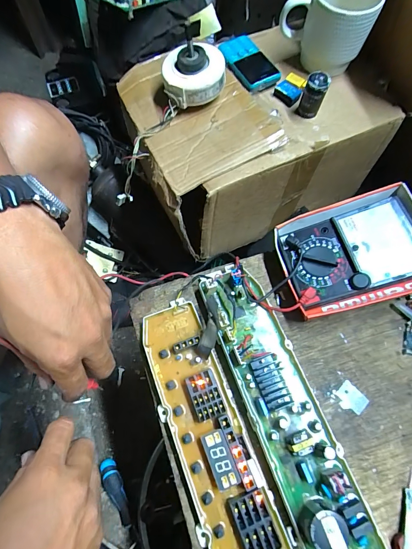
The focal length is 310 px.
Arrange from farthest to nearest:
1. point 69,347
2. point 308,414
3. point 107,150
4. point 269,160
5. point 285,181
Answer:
point 107,150
point 285,181
point 269,160
point 308,414
point 69,347

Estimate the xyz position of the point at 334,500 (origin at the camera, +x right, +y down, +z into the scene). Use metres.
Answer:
(0.123, 0.217, 0.306)

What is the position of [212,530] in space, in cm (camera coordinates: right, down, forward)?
(0.6, 24.4, 30.0)

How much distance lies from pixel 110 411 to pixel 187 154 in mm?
524

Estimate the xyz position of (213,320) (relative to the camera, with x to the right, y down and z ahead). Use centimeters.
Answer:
(0.8, 5.2, 35.3)

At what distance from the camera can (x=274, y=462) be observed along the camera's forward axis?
1.038 ft

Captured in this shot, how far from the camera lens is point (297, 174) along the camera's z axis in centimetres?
47.5

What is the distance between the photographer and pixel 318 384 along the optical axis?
371mm

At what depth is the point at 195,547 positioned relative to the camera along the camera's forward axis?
0.304 m

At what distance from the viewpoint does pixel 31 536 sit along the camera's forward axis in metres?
0.198

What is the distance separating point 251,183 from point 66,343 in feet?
1.067

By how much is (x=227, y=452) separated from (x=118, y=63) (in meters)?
0.693

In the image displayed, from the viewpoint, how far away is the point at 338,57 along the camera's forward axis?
0.448 meters

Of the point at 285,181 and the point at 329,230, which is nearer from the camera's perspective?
the point at 329,230

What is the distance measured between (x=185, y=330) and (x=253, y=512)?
0.190 meters

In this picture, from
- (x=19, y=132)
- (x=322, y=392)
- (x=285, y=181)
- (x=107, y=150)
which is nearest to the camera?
(x=19, y=132)

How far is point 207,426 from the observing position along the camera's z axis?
1.103ft

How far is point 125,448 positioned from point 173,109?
2.033 ft

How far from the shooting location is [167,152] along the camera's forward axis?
0.442m

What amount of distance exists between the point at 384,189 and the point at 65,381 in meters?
0.395

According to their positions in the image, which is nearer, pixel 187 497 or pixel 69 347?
pixel 69 347

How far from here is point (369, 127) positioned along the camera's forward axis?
0.460 m

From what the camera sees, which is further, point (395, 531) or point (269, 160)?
point (269, 160)
